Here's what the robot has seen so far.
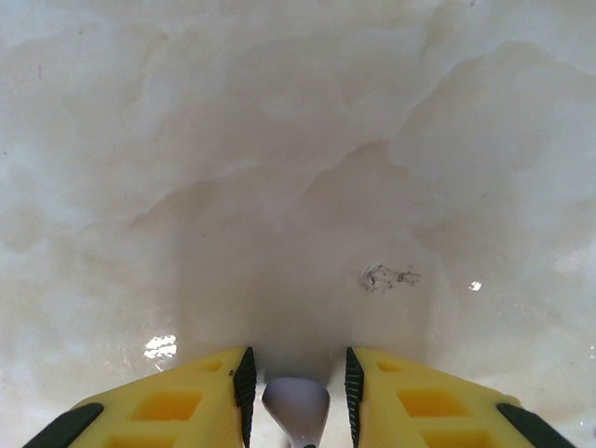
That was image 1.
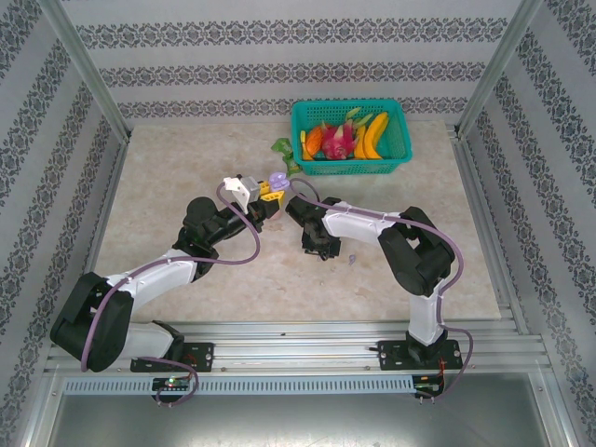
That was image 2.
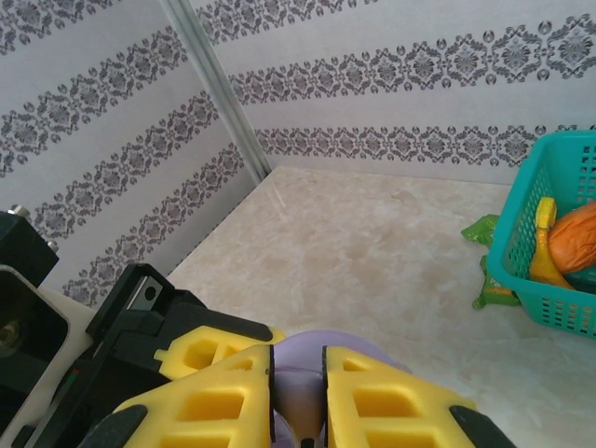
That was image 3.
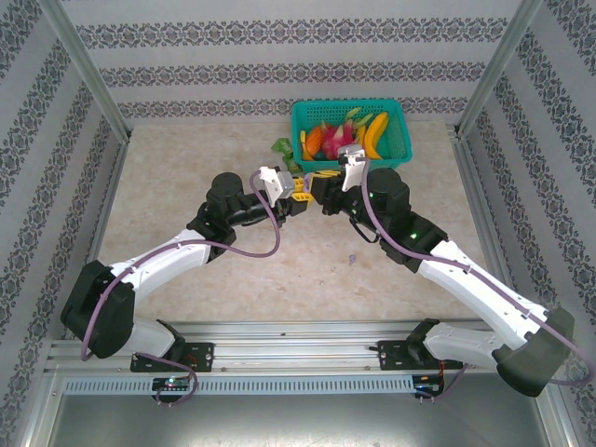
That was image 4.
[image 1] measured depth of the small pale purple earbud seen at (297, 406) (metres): 0.086
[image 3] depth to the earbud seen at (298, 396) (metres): 0.091
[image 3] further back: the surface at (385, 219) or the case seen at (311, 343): surface at (385, 219)
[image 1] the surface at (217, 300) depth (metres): 0.087
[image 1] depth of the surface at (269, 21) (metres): 0.070
